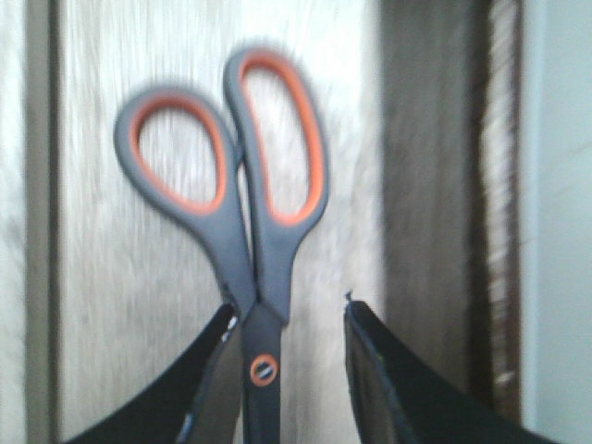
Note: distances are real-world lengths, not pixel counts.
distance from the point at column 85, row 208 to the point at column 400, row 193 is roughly one hundred thirty-three millimetres
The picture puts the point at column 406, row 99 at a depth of two hundred thirteen millimetres.
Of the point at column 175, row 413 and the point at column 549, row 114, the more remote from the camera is the point at column 549, row 114.
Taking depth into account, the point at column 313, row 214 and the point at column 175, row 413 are one hundred twenty-two millimetres apart.
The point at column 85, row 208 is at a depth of one hundred sixty-six millimetres.
